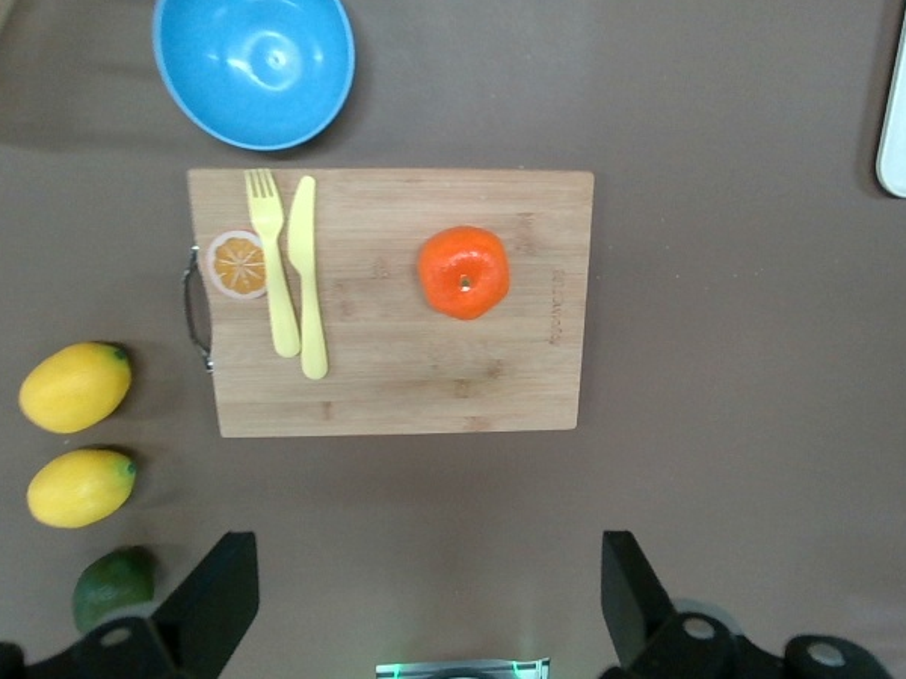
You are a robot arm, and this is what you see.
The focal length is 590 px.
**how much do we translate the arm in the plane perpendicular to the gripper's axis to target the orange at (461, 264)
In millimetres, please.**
Right by 4 mm, then up by 82 mm

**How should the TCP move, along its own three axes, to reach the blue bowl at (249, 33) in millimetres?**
Left by 153 mm, then up by 253 mm, then forward by 291 mm

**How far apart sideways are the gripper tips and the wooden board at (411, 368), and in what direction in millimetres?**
Left by 41 mm

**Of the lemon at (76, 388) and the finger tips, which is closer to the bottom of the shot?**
The finger tips

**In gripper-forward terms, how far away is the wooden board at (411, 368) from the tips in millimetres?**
360 mm

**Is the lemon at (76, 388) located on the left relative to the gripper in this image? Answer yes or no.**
Yes

